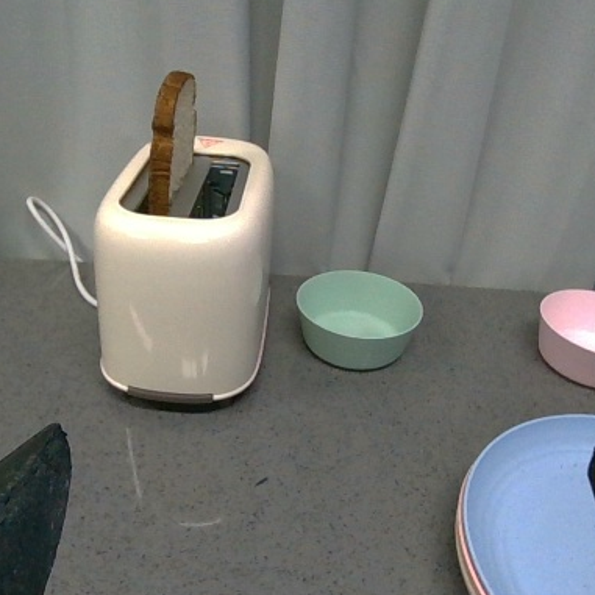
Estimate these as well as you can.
[request] Still short of the blue plate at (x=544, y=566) after the jaws advance 300 mm straight ahead?
[reply] no
[request] For alignment with the blue plate, how should the TCP move sideways and vertically in the tool frame?
[reply] right: 168 mm, then down: 262 mm
